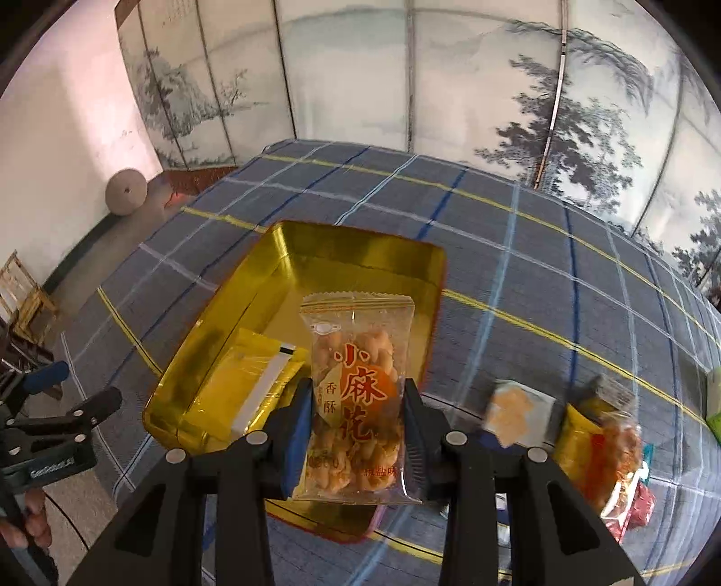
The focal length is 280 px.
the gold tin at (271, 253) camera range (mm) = 273
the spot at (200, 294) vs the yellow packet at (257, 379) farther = spot at (200, 294)
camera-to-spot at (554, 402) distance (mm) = 184
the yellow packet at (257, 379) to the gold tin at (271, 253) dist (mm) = 137
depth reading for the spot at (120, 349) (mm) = 240
